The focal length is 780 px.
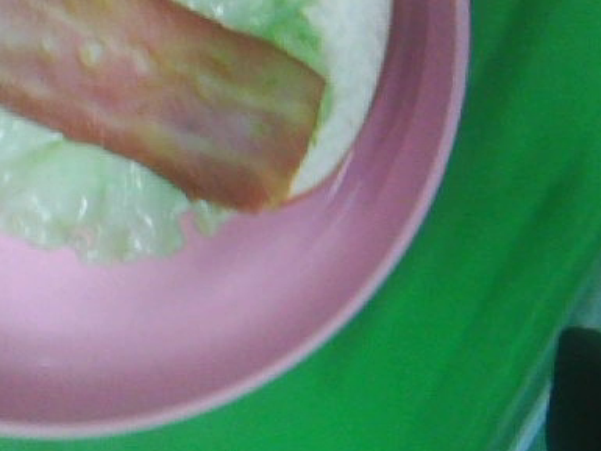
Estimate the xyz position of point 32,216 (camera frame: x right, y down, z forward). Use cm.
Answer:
(-6.9, -0.2, 19.7)

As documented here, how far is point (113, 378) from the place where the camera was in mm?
224

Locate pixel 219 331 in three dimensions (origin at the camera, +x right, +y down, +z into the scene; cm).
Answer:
(-2.4, 3.1, 23.0)

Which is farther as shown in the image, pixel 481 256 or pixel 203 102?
pixel 481 256

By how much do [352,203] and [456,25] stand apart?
0.186ft

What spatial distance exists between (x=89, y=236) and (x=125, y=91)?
4.0cm

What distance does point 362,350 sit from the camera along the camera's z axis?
25.3cm

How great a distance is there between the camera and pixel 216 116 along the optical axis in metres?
0.20

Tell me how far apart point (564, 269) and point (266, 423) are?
107mm

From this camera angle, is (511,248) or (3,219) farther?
(511,248)

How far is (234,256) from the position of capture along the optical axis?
0.23 meters

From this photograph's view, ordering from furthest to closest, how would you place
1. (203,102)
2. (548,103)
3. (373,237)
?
(548,103) → (373,237) → (203,102)

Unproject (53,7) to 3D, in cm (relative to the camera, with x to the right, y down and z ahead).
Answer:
(-6.0, -5.3, 18.5)

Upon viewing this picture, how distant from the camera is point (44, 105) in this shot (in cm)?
18.9

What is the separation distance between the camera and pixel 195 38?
0.629 ft

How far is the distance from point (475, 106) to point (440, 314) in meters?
0.07

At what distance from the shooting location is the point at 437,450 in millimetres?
267

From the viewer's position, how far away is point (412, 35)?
8.21 inches

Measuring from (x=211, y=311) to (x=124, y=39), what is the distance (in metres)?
0.09

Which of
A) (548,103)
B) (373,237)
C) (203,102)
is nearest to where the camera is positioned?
(203,102)

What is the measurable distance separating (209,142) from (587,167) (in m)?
0.12

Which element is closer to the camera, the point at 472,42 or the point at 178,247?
the point at 178,247

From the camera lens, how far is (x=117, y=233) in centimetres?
20.4
